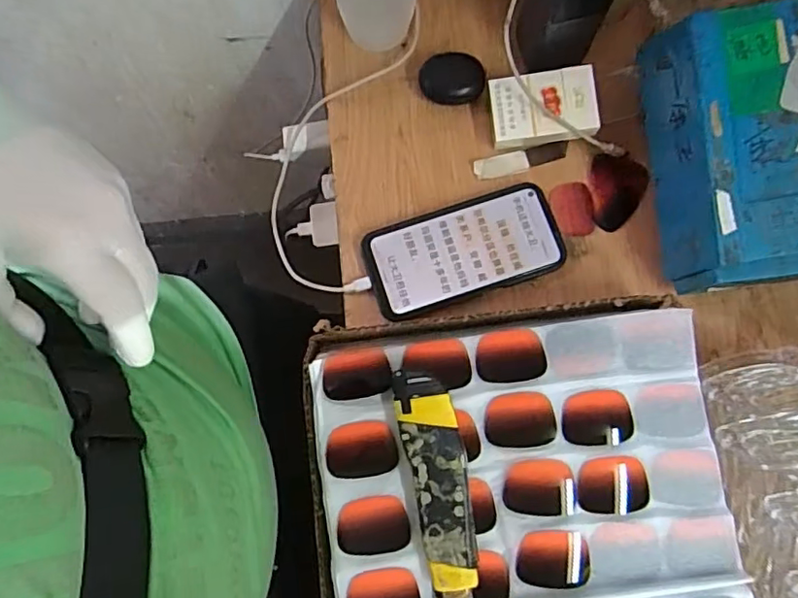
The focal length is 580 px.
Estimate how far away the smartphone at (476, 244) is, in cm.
50.2
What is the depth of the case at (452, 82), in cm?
53.3
